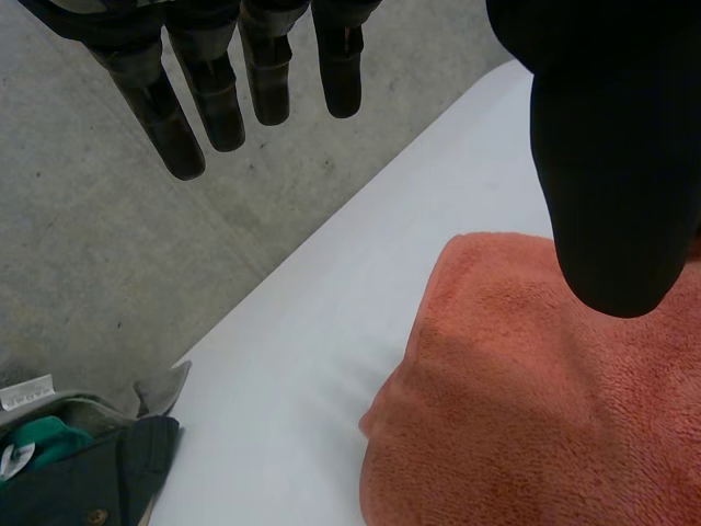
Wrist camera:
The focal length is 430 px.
Operator: What's the camera depth reading for the spot at (196, 195) in cm?
Robot: 66.0 cm
Operator: What's the camera depth reading for the spot at (187, 309) in cm?
Robot: 67.0 cm
Operator: How far into the scene is the spot at (29, 159), counting from the camera in cm?
Robot: 55.5 cm
Operator: Where along the depth axis is the spot at (466, 164), counting from the camera in cm?
Robot: 56.9 cm
Operator: depth of the spot at (248, 367)
Use cm.
Robot: 49.3 cm
Operator: camera to the spot at (98, 113) distance pls
Use cm.
Robot: 58.6 cm
Operator: i need the depth for the spot at (101, 289)
Use cm.
Robot: 60.9 cm
